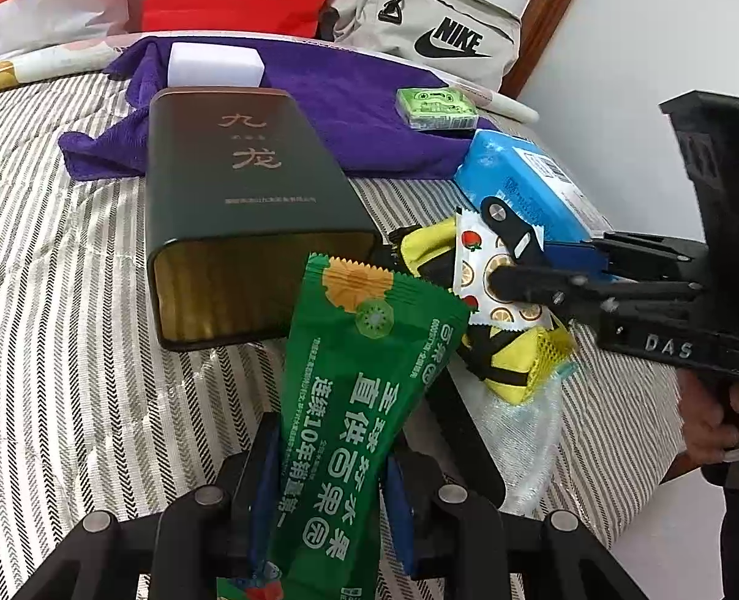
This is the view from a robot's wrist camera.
Which one is less deep in the scene, pixel (259, 233) or pixel (221, 79)?
Answer: Pixel (259, 233) is in front.
20 cm — is the glossy green snack pouch at pixel (352, 411) closer than that to the camera? Yes or no?
Answer: Yes.
Report the depth value at pixel (111, 492).
Answer: 9.4 cm or so.
What's the distance to pixel (455, 507) from the camera position?
Answer: Estimated at 7.0 cm.
